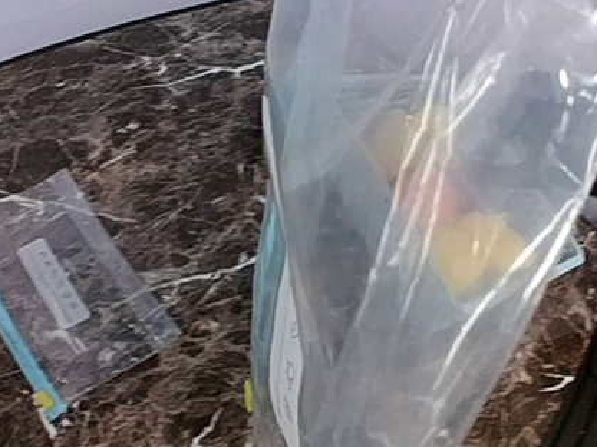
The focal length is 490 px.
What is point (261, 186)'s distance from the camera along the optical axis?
1.676 feet

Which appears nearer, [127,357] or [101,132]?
[127,357]

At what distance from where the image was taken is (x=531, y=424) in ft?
1.405

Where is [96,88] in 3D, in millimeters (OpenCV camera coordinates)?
(-235, -153, 524)

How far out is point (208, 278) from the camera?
432 mm

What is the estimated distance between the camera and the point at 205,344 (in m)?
0.395

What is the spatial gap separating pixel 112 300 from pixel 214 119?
0.249 meters

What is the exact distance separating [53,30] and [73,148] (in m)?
0.208

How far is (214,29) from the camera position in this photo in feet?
2.145

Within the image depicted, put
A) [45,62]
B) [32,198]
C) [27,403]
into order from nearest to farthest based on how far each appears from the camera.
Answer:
[27,403]
[32,198]
[45,62]

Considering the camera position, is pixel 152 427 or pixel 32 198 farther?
pixel 32 198

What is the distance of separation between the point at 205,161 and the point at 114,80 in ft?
0.528

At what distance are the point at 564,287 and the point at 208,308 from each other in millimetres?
432

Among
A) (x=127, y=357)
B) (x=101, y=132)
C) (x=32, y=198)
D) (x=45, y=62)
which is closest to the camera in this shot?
(x=127, y=357)

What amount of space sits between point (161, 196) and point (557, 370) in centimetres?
45.8

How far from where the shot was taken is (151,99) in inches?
21.18

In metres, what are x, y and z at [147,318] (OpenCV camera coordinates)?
(-0.125, 0.080, 0.391)

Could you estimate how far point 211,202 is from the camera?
48.0cm

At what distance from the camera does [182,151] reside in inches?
19.97

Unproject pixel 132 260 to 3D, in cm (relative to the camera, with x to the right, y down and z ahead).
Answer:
(-14.6, 3.4, 41.9)

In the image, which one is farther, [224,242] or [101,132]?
[101,132]

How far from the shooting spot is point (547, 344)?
19.46 inches

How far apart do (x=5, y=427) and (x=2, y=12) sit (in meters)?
0.451
